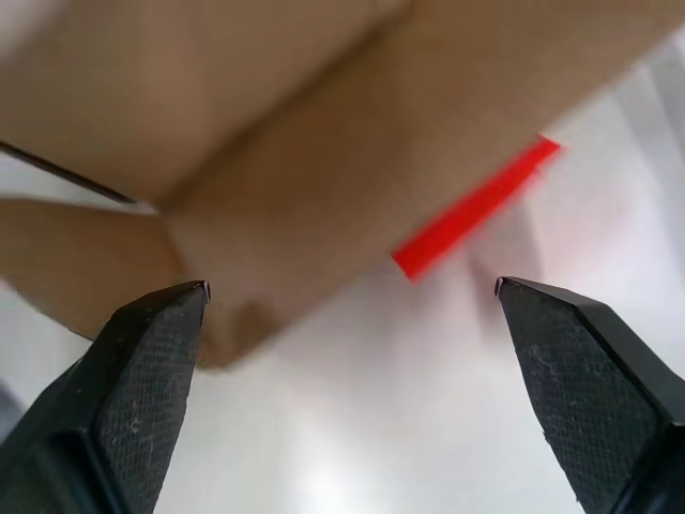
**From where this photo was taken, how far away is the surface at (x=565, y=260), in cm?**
11 centimeters

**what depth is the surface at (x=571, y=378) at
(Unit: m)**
0.07 meters

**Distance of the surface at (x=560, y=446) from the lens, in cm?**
8 centimeters

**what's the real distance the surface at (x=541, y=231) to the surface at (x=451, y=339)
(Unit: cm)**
4 centimeters

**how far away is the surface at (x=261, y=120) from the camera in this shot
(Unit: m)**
0.14 meters

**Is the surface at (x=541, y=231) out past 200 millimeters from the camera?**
No

